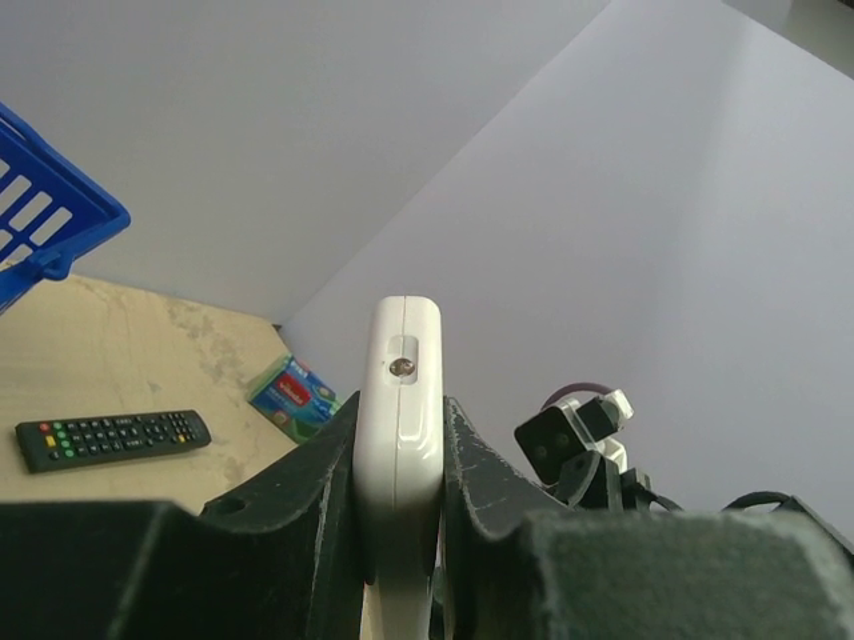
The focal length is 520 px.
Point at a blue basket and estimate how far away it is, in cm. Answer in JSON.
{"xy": [58, 214], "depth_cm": 40.4}
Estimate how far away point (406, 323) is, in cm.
11.5
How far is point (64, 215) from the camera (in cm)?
41.1
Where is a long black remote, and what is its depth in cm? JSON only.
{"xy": [55, 446], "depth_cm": 44.0}
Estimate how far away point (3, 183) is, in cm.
38.1
